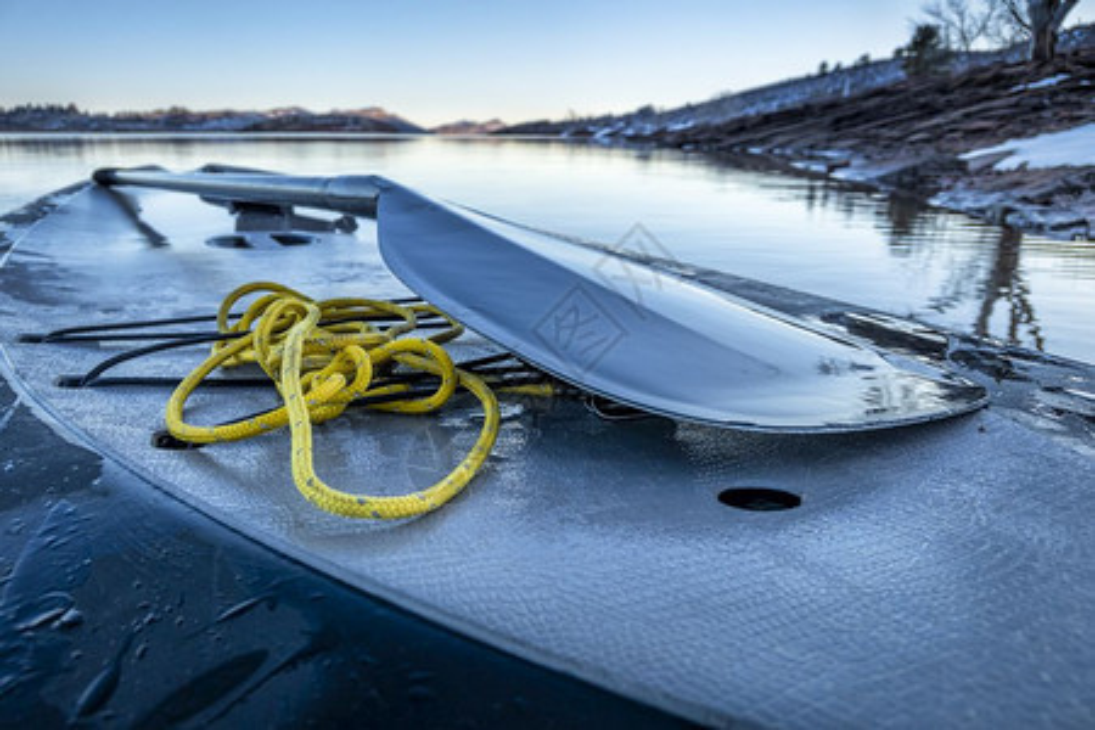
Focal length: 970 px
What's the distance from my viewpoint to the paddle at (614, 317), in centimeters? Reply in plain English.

Seen from the camera, the paddle at (614, 317) lies at a depth of 77 cm.

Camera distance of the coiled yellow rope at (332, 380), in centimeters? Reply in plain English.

The coiled yellow rope at (332, 380) sits 72 cm from the camera.

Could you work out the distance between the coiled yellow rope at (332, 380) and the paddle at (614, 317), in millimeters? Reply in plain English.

The segment joining the coiled yellow rope at (332, 380) and the paddle at (614, 317) has a length of 225 mm.

